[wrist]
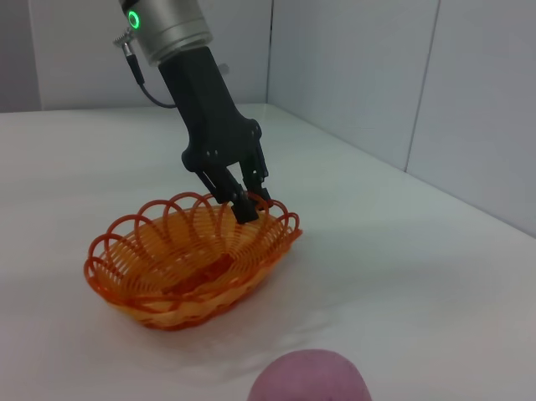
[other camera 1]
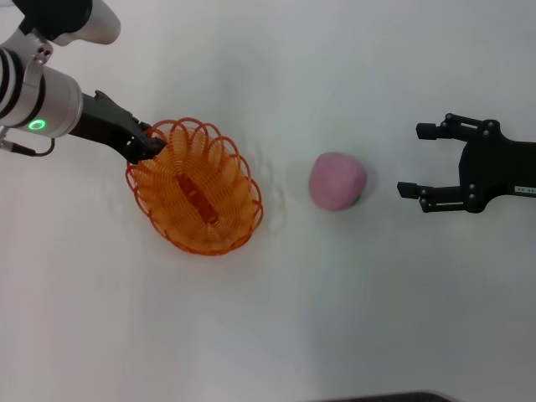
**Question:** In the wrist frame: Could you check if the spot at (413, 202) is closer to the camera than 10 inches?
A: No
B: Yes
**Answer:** A

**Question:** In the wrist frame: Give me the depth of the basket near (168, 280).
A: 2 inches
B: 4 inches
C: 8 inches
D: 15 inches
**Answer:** D

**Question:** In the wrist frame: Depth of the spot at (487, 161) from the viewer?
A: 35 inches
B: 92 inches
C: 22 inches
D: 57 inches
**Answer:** C

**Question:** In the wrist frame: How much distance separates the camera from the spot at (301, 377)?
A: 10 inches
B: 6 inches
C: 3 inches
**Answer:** A

